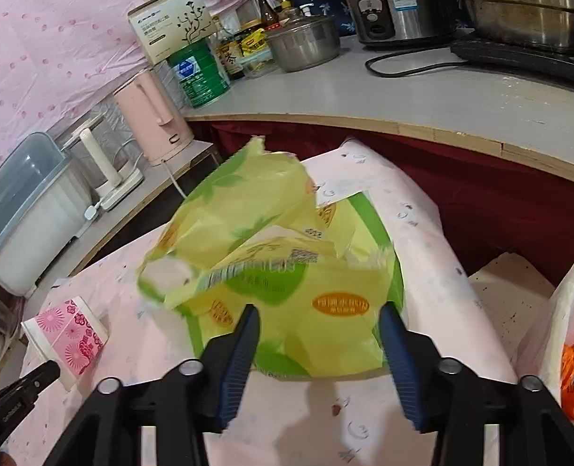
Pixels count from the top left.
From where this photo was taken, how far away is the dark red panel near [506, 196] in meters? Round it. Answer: 0.32 m
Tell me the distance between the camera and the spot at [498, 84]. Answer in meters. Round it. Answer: 0.27 m
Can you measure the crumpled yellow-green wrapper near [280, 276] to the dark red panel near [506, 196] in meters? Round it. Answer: 0.36 m
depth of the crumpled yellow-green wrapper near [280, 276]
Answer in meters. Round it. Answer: 0.13 m
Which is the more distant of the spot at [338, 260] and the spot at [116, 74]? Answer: the spot at [116, 74]
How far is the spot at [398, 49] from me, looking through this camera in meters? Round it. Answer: 0.51 m
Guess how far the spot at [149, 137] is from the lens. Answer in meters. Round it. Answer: 0.68 m
